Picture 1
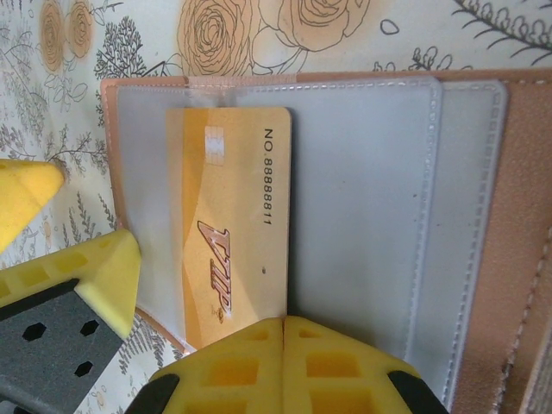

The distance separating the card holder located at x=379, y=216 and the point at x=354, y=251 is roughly 1.1 cm.
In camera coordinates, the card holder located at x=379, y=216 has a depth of 7.5 cm.
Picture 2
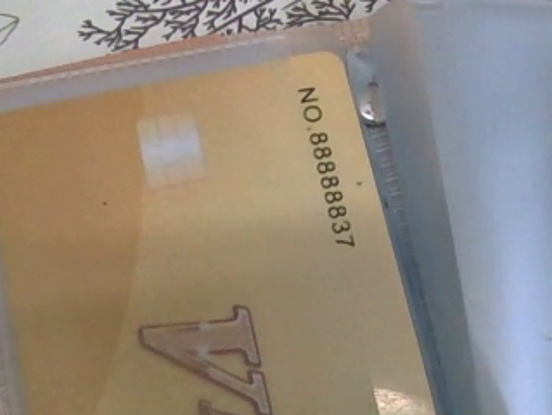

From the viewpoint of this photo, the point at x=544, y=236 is 10.4 cm away.
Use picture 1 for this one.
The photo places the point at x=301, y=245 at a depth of 9.0 cm.
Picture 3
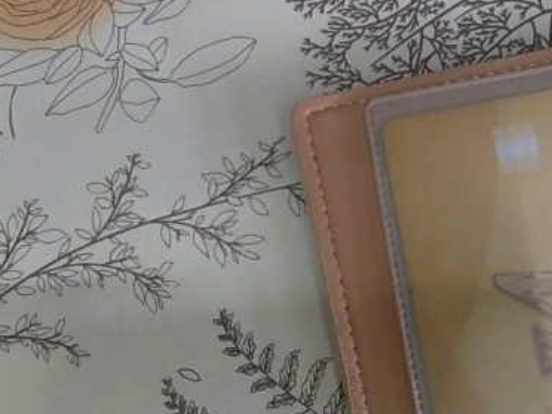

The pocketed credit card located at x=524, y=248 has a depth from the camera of 11.9 cm.
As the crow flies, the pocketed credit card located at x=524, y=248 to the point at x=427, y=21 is 5.3 cm.
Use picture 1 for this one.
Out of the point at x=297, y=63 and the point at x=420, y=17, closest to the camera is the point at x=420, y=17.
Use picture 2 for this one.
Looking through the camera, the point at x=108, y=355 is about 8.9 cm away.
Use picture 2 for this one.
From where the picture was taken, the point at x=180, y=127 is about 9.9 cm away.
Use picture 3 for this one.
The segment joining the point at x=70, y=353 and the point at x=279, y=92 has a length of 7.6 cm.
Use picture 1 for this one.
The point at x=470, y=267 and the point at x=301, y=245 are 4.0 cm apart.
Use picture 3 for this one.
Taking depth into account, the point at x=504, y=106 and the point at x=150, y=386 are 9.7 cm apart.
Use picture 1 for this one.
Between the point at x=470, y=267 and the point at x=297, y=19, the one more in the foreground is the point at x=470, y=267.
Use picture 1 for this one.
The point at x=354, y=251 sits 8.0 cm from the camera.
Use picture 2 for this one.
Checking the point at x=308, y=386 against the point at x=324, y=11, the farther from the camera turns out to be the point at x=324, y=11.
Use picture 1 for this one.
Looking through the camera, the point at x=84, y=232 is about 19.7 cm away.
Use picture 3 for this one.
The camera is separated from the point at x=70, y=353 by 13.3 cm.
